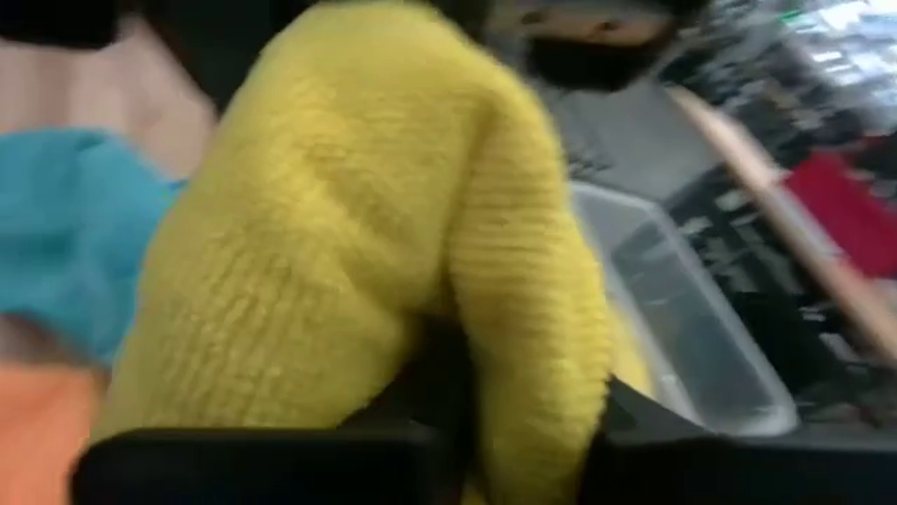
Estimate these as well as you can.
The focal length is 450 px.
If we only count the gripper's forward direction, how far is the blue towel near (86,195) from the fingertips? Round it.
15 centimetres.
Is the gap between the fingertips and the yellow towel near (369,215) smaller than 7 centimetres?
Yep.
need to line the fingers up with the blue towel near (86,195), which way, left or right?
Left.
